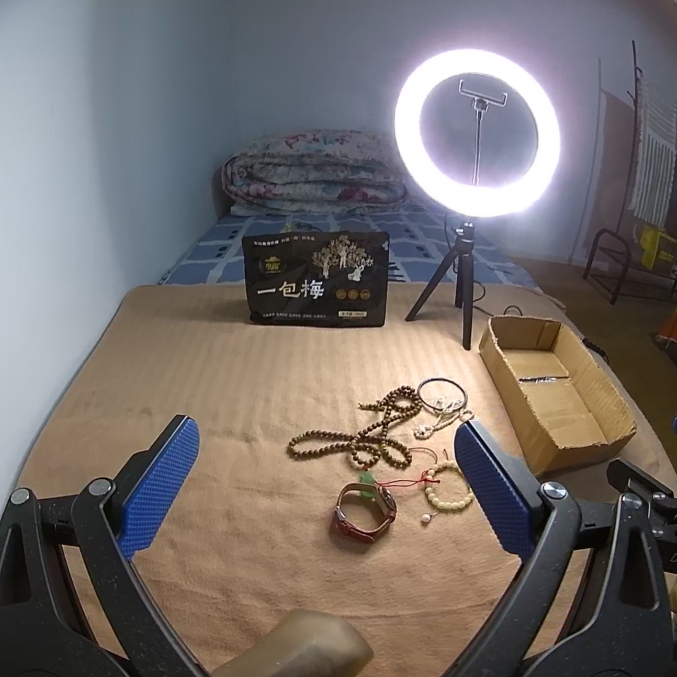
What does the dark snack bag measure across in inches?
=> 6.1 in
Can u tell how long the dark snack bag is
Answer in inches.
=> 9.2 in
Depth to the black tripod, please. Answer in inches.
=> 18.9 in
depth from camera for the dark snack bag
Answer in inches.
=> 20.8 in
